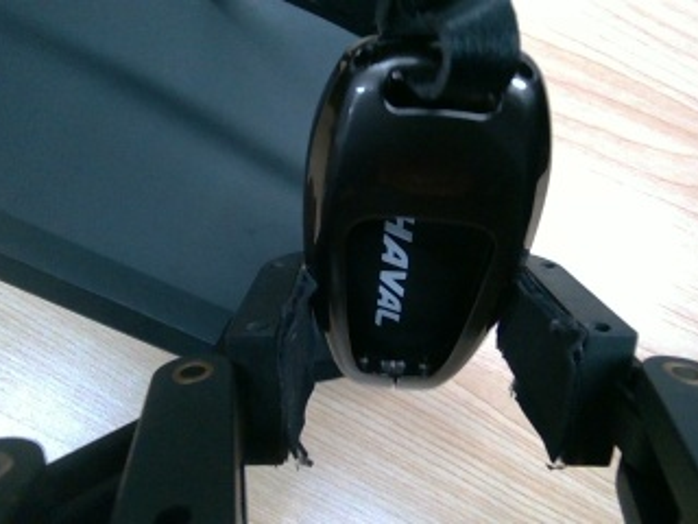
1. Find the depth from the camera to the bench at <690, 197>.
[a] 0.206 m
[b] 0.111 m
a
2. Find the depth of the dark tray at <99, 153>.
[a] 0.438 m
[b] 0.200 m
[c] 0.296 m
b
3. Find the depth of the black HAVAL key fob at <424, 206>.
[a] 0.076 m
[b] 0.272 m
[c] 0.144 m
a
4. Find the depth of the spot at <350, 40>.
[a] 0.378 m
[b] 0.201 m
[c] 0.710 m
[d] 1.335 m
b
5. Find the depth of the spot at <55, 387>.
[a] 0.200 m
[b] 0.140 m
a
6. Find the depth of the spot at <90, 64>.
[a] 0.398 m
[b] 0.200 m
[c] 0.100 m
b
